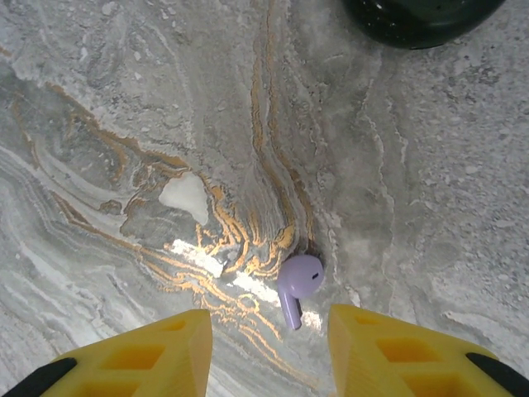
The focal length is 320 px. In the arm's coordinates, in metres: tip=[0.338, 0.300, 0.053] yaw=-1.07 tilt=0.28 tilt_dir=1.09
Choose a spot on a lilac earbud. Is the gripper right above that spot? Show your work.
Lilac earbud: at (300, 277)
Spot straight below the gripper: (281, 274)
Offset right in the picture ≈ 0.008 m
Offset up in the picture ≈ -0.001 m
Picture right, in the arm's axes = (cos(yaw), sin(yaw)) = (cos(-1.07), sin(-1.07)) = (0.480, -0.877)
Picture up, in the arm's axes = (-sin(yaw), cos(yaw)) = (0.877, 0.480)
Move = offset right * picture right + offset up * picture up = 0.008 * (0.480, -0.877) + (-0.001) * (0.877, 0.480) = (0.003, -0.007) m
New position = tip + move = (0.338, 0.300) + (0.003, -0.007) = (0.341, 0.293) m
Length of the move = sqrt(0.003^2 + (-0.007)^2) = 0.008 m
Lined up (within 0.02 m)? 0.008 < 0.02, so yes
